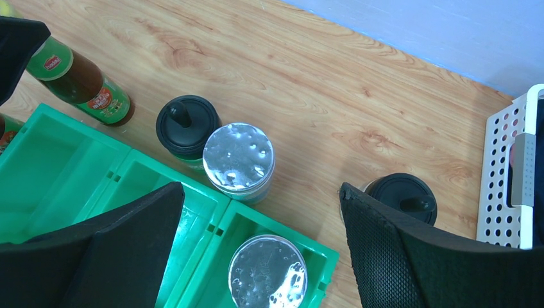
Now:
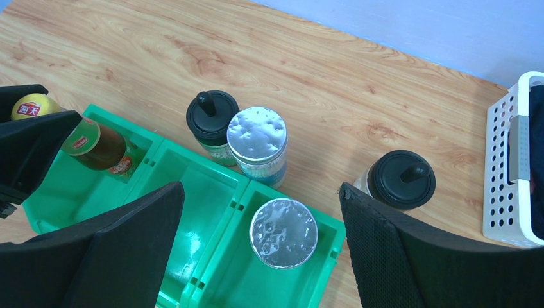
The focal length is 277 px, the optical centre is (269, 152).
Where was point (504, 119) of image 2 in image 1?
[506, 133]
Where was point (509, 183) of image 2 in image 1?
[509, 205]
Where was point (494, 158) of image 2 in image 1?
[492, 174]
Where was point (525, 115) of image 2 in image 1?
[532, 133]
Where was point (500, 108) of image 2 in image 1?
[502, 119]
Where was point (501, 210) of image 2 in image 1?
[498, 232]
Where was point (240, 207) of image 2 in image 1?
[219, 232]
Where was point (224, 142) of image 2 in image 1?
[201, 157]
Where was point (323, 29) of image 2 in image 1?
[315, 19]
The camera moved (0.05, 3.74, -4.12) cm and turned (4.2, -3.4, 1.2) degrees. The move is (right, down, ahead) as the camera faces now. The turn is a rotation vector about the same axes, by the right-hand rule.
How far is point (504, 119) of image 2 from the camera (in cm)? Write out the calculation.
Match in image 1: (506, 133)
Lens distortion: small
Without the rotation = (506, 133) rotated by (-4.2, 3.4, -1.2) degrees = (535, 147)
Disparity in x = 535 - 504 = 31 px
Pixels from centre = 535 - 269 = 266 px
Depth = (focal length × move right - pixels from centre × move ahead) / disparity = (277 × 0.05 - 266 × (-4.12)) / 31 = (13.85 - (-1095.92)) / 31 = 1109.77 / 31 = 35.8 cm
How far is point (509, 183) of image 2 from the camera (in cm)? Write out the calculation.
Match in image 1: (509, 205)
Lens distortion: small
Without the rotation = (509, 205) rotated by (-4.2, 3.4, -1.2) degrees = (545, 224)
Disparity in y = 224 - 183 = 41 px
Pixels from centre = 224 - 152 = 72 px
Depth = (focal length × move down - pixels from centre × move ahead) / disparity = (277 × 3.74 - 72 × (-4.12)) / 41 = (1035.98 - (-296.64)) / 41 = 1332.62 / 41 = 32.5 cm
